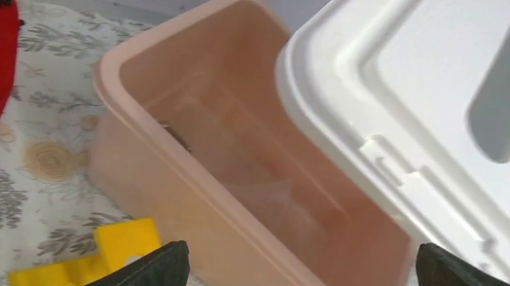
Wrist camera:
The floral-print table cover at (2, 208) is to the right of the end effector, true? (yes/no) No
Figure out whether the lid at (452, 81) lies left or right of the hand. Right
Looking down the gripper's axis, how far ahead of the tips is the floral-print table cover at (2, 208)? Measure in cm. Roughly 11.9 cm
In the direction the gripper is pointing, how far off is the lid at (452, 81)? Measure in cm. Roughly 10.8 cm
